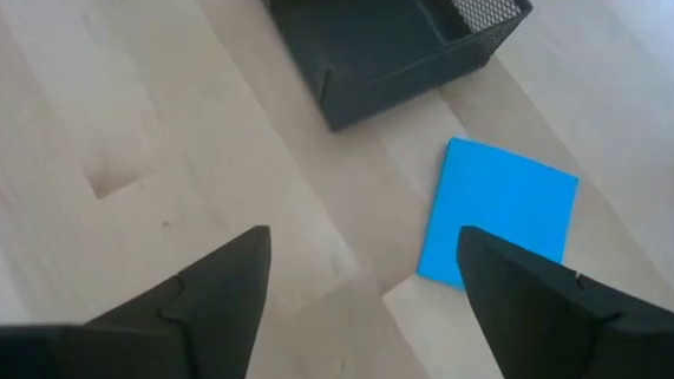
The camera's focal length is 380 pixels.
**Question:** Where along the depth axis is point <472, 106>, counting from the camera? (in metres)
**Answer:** It's about 0.223 metres away.

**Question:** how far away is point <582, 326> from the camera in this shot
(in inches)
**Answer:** Point <582, 326> sits about 2.4 inches away.

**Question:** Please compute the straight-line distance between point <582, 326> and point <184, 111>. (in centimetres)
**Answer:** Close to 19.9 centimetres.

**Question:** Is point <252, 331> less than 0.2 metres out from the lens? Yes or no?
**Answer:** yes

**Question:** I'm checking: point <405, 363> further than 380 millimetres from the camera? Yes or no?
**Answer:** no

